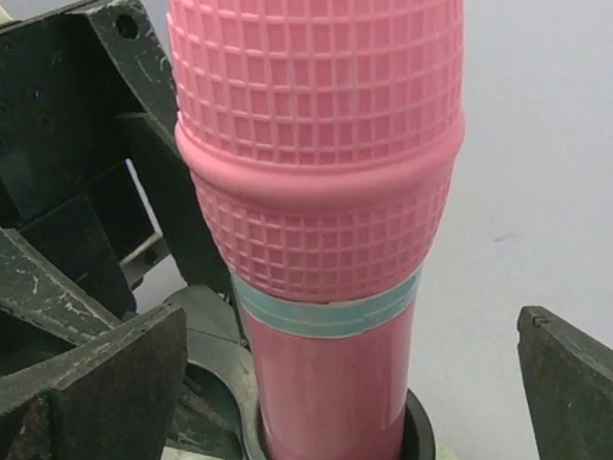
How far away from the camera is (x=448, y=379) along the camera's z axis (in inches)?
19.50

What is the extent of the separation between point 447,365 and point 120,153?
1.200 feet

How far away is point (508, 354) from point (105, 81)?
1.139 ft

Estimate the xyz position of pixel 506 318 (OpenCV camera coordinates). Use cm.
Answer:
(14.5, 6.4, 42.6)

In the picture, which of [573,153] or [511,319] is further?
[511,319]

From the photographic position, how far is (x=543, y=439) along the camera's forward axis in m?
0.123

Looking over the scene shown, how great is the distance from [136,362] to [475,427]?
0.423 metres

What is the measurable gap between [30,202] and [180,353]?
0.068 m

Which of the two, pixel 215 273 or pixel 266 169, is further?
pixel 215 273

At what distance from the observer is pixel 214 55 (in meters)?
0.086

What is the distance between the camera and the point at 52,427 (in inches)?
3.68

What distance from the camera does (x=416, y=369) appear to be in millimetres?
527

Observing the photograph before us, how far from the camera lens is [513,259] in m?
0.405

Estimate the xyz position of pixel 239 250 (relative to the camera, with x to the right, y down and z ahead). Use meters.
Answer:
(-0.011, 0.004, 0.103)

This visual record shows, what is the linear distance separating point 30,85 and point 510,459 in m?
0.431

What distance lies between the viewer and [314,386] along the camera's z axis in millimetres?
120

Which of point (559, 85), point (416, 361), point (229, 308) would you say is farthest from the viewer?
point (416, 361)

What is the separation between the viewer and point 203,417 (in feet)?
0.498

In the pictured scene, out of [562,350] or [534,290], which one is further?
[534,290]

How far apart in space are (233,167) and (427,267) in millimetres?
402

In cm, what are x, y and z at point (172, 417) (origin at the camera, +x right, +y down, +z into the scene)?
(-3.1, 4.4, 14.5)

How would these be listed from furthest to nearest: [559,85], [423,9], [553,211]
[553,211], [559,85], [423,9]

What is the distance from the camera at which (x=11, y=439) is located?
3.31 inches
